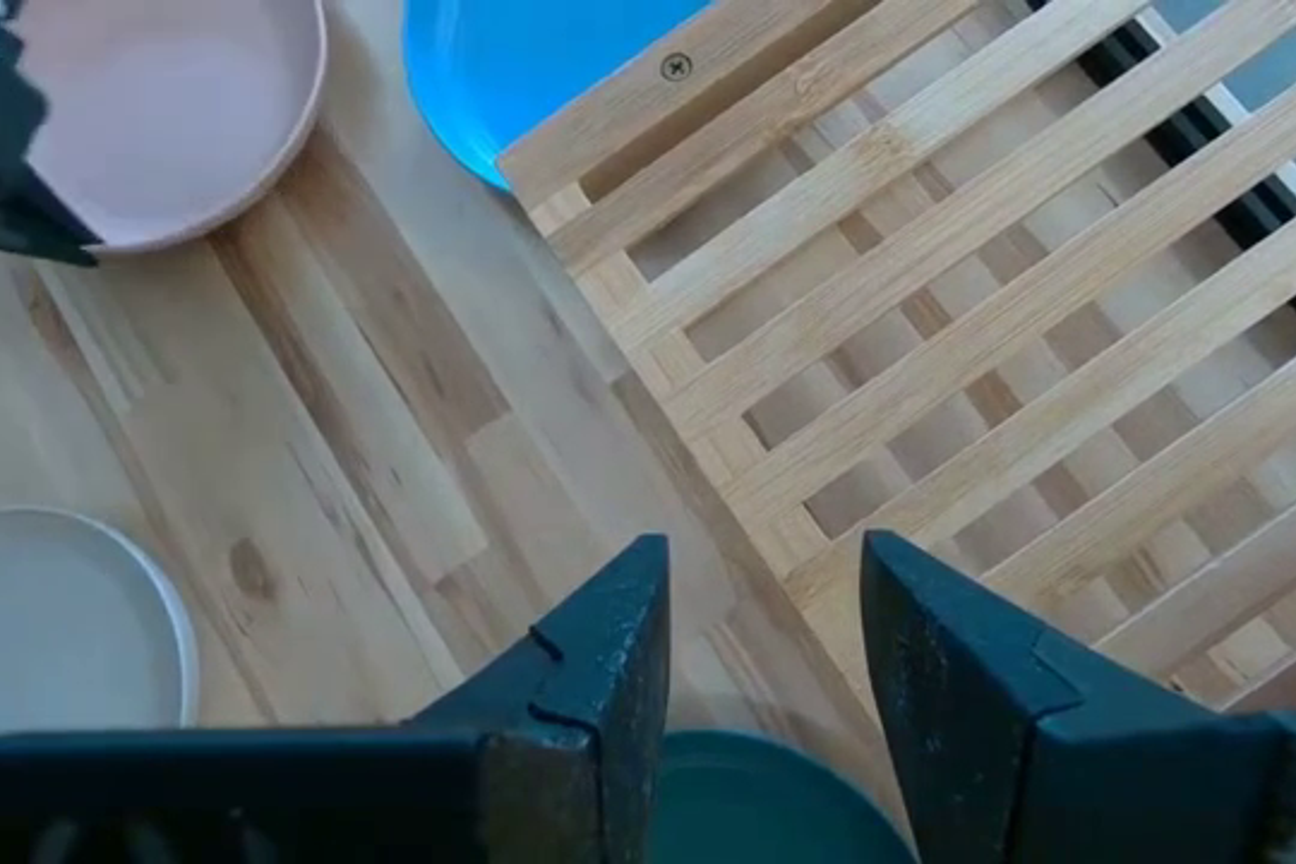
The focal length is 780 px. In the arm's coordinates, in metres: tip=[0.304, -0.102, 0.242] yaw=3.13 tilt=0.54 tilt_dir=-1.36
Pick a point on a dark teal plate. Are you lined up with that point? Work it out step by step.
Dark teal plate: at (754, 805)
Going straight down, the gripper lands at: (787, 567)
Gap right in the image ≈ -0.020 m
Gap up in the image ≈ -0.101 m
Image right, in the arm's axes = (cos(yaw), sin(yaw)) = (cos(3.13), sin(3.13)) = (-1.000, 0.012)
Image up, in the arm's axes = (-sin(yaw), cos(yaw)) = (-0.012, -1.000)
Move = gap right × image right + gap up × image up = -0.020 × (-1.000, 0.012) + (-0.101) × (-0.012, -1.000) = (0.021, 0.101) m
Goal = tip + move = (0.304, -0.102) + (0.021, 0.101) = (0.325, -0.001) m
Distance to move = √(0.021² + 0.101²) = 0.103 m
Lined up (within 0.02 m)? 0.103 ≥ 0.02, so no
